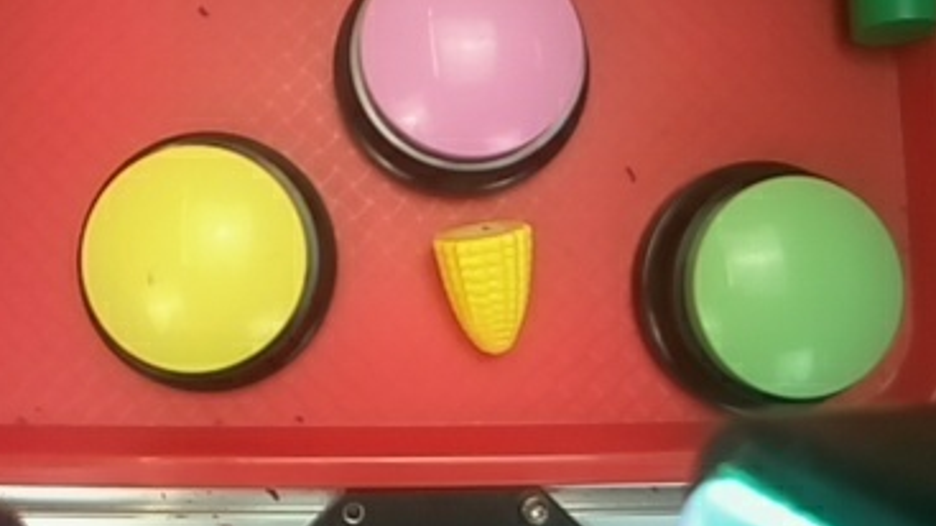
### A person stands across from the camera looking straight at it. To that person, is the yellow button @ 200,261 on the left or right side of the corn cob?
right

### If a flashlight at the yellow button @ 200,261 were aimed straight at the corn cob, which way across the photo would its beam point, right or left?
right

